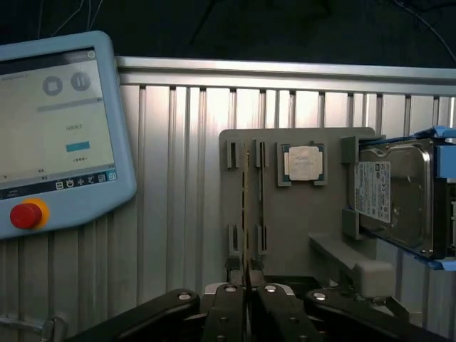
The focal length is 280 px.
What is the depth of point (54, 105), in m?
0.337
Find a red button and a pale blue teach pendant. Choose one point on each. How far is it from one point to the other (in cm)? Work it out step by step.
Red button: pixel (26, 214), depth: about 31.1 cm
Pale blue teach pendant: pixel (49, 128), depth: about 33.7 cm
Gap across the image: about 10.1 cm
Depth gap = 33.7 - 31.1 = 2.6 cm
Total distance = sqrt(gap across the image^2 + depth gap^2) = sqrt(10.1^2 + 2.6^2) = 10.4 cm
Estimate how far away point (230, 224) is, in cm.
36.6
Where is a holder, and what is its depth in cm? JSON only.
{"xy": [299, 220], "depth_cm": 37.1}
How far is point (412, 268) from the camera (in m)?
0.387
